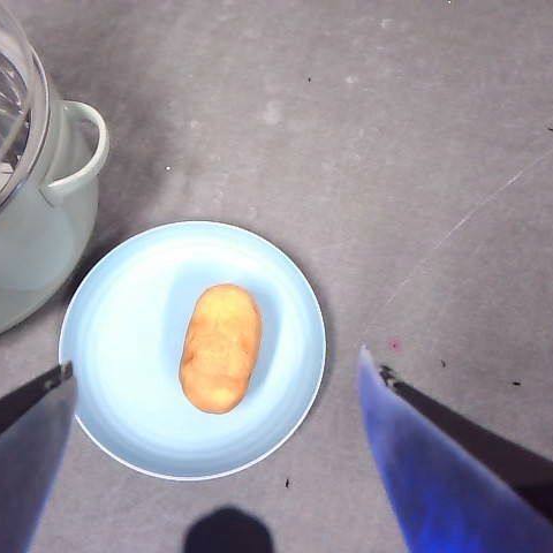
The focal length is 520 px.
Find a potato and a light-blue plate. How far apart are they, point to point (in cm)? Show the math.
Potato: pixel (225, 327), depth ≈ 35.5 cm
Light-blue plate: pixel (130, 310), depth ≈ 41.8 cm
Difference across the image ≈ 7.6 cm
Depth difference = 41.8 - 35.5 = 6.3 cm
Total distance = √(difference across the image² + depth difference²) = √(7.6² + 6.3²) = 9.9 cm
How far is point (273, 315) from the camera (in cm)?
41.1
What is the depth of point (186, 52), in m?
0.532
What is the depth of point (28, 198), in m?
0.327
